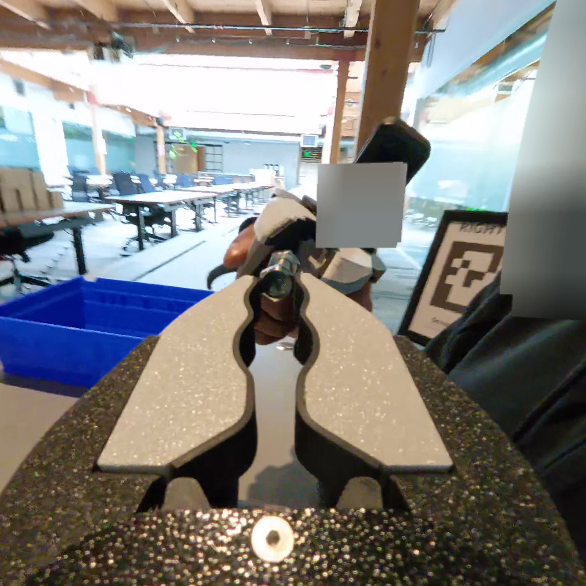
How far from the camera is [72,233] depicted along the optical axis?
3.00 meters

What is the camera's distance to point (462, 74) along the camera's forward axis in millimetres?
4352

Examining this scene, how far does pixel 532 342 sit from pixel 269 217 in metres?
0.23

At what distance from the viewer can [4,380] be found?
479mm

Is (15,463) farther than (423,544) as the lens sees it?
Yes

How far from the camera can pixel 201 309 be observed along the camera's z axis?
10.5cm

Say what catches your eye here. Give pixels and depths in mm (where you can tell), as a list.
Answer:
- silver bolt (275, 284): 138 mm
- nut (286, 260): 150 mm
- framed marker sign (459, 277): 749 mm
- blue plastic bin (82, 325)

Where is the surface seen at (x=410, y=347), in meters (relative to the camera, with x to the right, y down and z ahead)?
(0.032, 0.016, 0.095)

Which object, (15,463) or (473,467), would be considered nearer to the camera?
(473,467)

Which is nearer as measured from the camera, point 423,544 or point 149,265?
point 423,544

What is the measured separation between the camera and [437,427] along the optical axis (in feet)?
0.24

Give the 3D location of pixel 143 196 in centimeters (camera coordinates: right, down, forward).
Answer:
(-204.2, -127.5, 454.1)

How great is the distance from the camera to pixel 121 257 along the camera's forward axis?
14.144ft

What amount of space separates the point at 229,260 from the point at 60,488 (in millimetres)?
180

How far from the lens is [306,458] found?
7.6cm

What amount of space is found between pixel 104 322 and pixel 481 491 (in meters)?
0.73

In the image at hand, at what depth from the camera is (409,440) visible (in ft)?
0.23

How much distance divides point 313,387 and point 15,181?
3.08 meters
